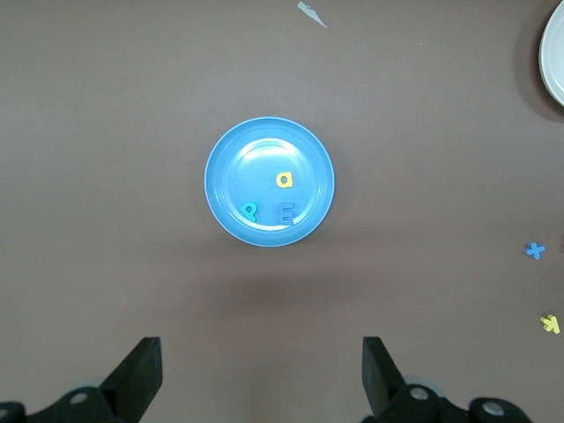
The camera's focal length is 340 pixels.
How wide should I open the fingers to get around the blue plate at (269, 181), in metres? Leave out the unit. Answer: 0.198
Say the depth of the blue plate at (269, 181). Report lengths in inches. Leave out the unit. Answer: 21.3
